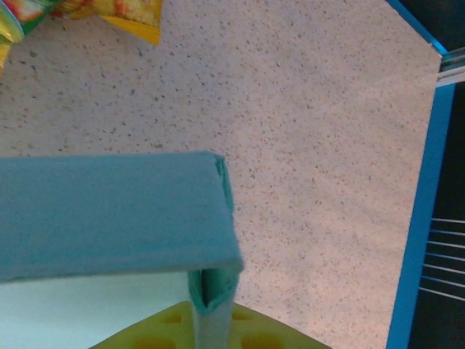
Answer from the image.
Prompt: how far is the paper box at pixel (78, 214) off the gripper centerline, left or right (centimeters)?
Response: Left 2.2 cm.

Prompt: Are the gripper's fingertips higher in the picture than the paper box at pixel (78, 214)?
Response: No.

